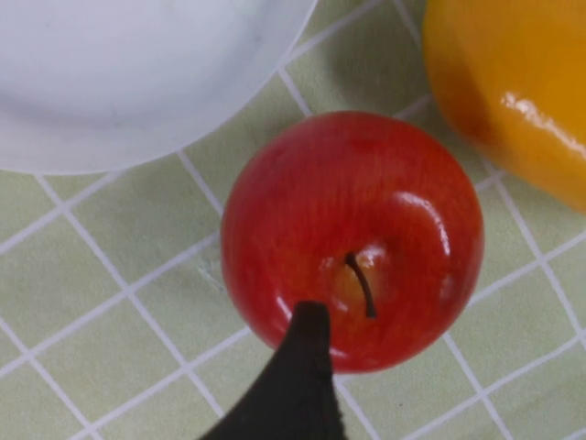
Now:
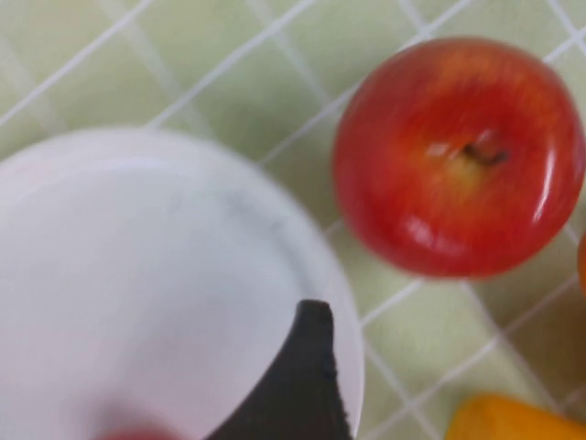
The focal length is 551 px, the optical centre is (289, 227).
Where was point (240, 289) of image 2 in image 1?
out of view
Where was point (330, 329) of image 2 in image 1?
on the gripper
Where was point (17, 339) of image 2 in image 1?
out of view
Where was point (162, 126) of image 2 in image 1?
out of view
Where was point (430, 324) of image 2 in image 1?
out of view
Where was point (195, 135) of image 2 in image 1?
out of view
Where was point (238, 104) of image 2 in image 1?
out of view
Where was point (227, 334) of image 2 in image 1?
out of view
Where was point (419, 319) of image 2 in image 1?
out of view
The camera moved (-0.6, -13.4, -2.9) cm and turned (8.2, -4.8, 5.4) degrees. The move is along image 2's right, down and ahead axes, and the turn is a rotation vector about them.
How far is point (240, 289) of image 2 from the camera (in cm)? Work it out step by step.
Match in image 1: out of view, so can't triangulate
Depth ≈ 22.7 cm
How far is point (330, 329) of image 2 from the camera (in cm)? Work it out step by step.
Match in image 1: it moves with the camera, so can't triangulate
Depth ≈ 9.8 cm
